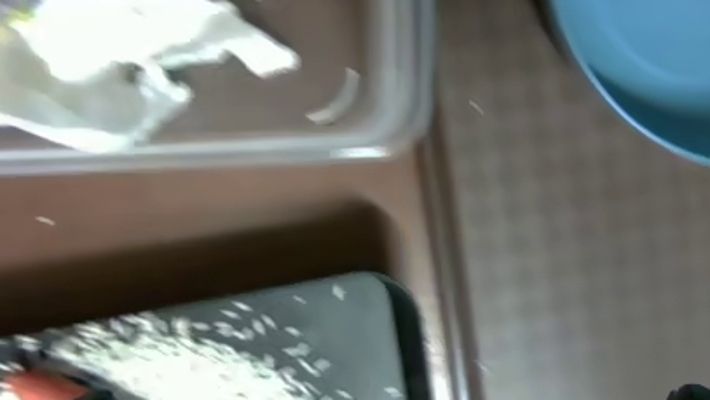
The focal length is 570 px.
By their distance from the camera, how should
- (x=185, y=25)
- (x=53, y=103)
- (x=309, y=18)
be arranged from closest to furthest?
(x=53, y=103) → (x=185, y=25) → (x=309, y=18)

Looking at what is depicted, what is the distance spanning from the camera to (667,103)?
10.83 inches

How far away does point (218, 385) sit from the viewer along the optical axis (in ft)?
0.927

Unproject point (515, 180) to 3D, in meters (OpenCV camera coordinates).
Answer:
(0.081, -0.010, 0.281)

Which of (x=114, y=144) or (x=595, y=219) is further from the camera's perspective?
(x=595, y=219)

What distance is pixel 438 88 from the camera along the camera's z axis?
27.6cm

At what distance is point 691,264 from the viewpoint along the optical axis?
0.290m

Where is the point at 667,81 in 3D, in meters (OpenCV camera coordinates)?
(0.157, -0.060, 0.277)

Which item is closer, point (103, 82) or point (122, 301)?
point (103, 82)

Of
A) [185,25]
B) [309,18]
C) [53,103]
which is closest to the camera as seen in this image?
[53,103]

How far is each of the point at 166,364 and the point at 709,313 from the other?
285 millimetres

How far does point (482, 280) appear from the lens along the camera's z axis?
0.285 meters

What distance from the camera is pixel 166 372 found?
0.920ft

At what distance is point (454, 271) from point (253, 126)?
4.79 inches

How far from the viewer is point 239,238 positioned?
0.917 ft

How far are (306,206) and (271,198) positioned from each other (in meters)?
0.017

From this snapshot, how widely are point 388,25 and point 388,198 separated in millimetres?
83

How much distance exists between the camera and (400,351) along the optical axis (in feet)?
0.940

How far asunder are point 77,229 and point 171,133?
64mm

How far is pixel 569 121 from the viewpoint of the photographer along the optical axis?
280 millimetres

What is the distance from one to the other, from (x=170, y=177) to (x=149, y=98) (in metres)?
0.048

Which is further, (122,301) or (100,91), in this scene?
(122,301)

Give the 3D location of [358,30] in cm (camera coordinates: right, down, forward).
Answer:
(0.2, -8.0, 27.3)
